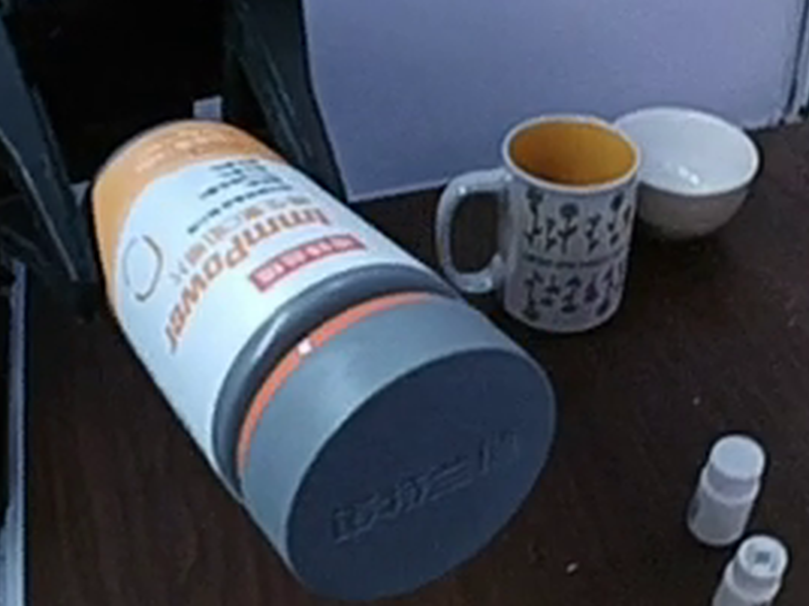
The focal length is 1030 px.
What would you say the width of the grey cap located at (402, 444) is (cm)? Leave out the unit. 4.7
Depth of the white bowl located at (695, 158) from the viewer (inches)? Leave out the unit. 28.4
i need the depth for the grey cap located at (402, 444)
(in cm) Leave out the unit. 14.6
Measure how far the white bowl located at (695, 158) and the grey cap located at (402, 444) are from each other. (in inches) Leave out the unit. 25.6
